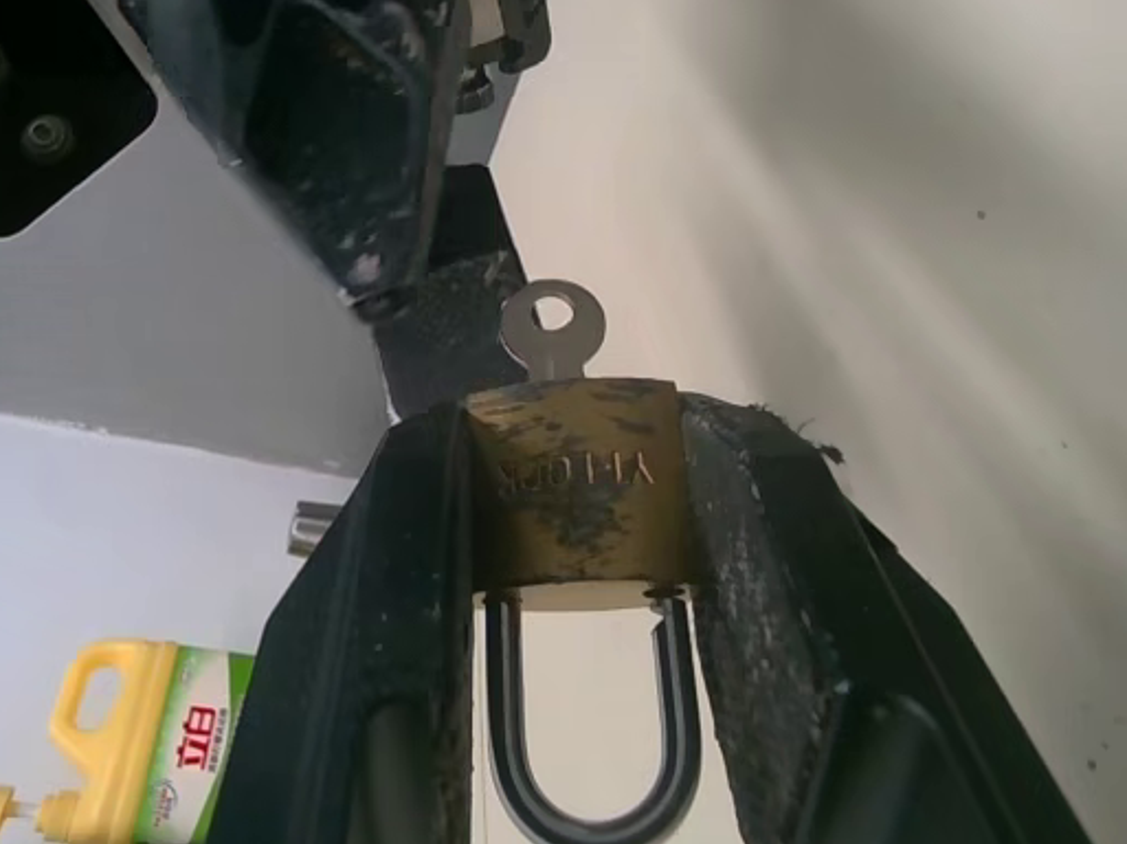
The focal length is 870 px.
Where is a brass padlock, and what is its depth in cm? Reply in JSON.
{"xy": [572, 486], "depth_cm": 8.8}
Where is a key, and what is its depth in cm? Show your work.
Pixel: (552, 335)
Opposite edges: (501, 330), (605, 330)
Span in the image = 605 − 501 = 104 px
True span ≈ 1.3 cm
Depth = focal length × true span ÷ span in the image = 870 × 1.3 ÷ 104 = 10.9 cm
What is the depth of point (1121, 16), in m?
0.13
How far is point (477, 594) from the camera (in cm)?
8.6
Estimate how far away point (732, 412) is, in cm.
8.6
